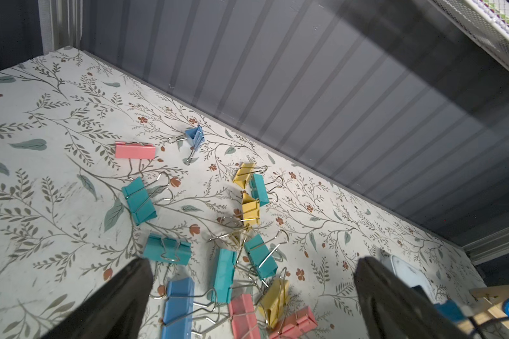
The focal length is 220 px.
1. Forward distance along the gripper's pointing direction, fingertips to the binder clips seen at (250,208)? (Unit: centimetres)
17.9 cm
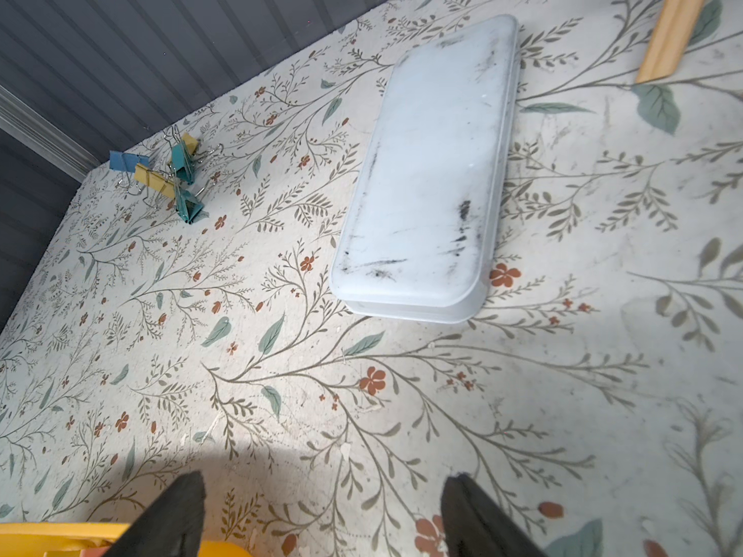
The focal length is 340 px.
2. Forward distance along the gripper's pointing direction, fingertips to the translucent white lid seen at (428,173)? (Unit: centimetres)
14.7 cm
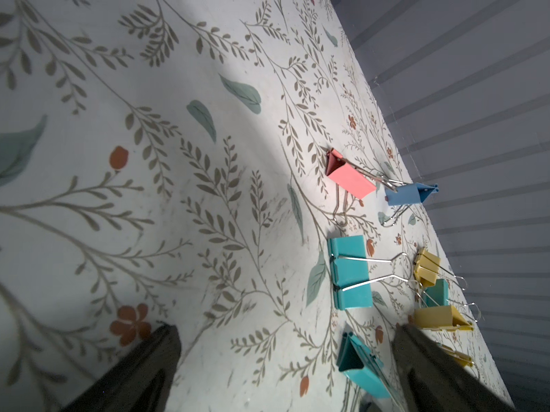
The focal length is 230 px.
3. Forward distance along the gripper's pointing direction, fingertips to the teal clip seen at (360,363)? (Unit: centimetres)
3.7 cm
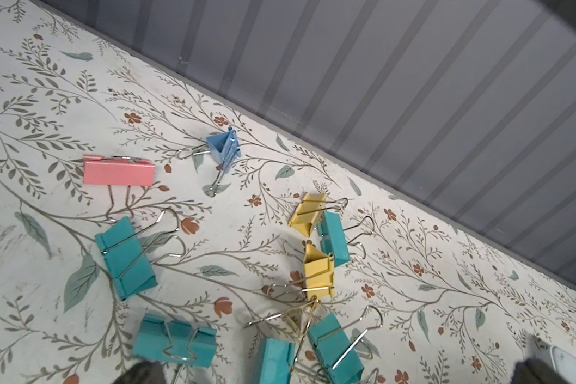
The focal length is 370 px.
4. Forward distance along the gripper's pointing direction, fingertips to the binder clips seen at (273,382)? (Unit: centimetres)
10.3 cm
